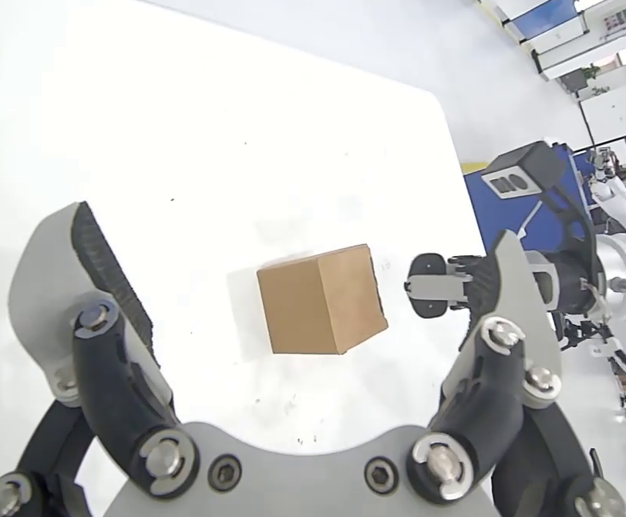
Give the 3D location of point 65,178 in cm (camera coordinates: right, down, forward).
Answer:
(-17.1, -5.4, 24.1)

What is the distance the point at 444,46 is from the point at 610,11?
4.01 m

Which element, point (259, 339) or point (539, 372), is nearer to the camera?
point (539, 372)

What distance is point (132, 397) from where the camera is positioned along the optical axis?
6.9cm

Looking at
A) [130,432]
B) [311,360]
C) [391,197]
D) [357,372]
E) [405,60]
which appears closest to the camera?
[130,432]

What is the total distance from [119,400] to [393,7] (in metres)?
3.15

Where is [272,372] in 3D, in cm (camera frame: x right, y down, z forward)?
(-3.8, 10.5, 35.5)

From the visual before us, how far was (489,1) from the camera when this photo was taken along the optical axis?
4.38m

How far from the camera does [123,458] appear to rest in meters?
0.06

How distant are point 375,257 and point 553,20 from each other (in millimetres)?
6578

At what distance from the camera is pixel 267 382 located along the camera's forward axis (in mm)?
350

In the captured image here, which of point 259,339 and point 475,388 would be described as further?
point 259,339

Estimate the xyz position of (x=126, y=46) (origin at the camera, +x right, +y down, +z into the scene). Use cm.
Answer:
(-16.1, -18.0, 28.8)

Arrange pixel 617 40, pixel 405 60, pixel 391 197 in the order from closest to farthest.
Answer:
pixel 391 197
pixel 405 60
pixel 617 40

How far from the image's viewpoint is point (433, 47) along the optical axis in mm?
2967

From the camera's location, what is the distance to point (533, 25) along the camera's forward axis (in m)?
5.01

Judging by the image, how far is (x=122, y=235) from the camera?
0.27m

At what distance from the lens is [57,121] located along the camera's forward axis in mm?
241

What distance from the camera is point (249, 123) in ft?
1.26

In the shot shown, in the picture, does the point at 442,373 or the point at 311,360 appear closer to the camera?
the point at 311,360

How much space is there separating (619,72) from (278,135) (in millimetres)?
7802

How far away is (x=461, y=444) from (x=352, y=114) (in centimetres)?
53.2

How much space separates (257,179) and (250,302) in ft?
0.42
